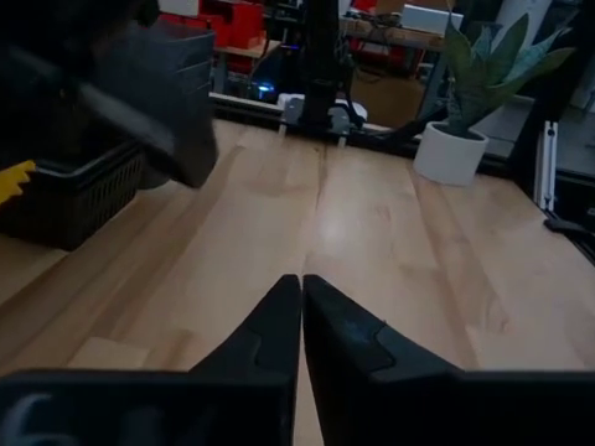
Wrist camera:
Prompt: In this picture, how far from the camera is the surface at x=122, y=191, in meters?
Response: Its depth is about 0.298 meters.

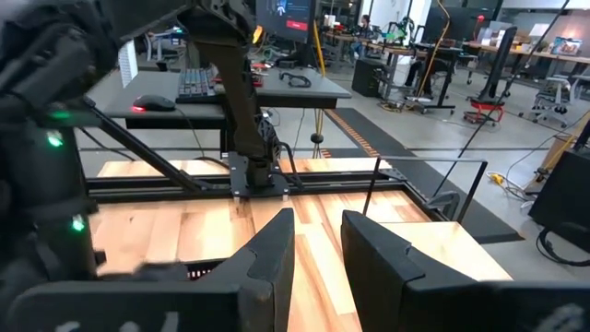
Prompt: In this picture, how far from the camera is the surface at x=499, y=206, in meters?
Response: Its depth is about 2.394 meters.

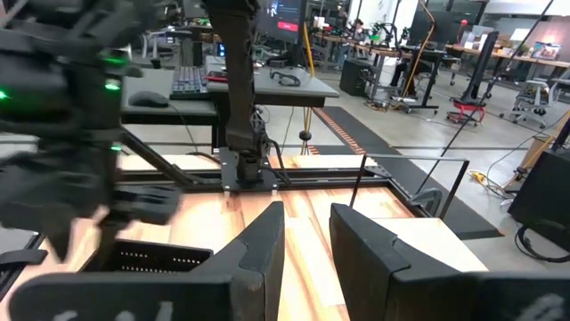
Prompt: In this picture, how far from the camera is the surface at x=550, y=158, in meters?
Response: Its depth is about 1.908 meters.

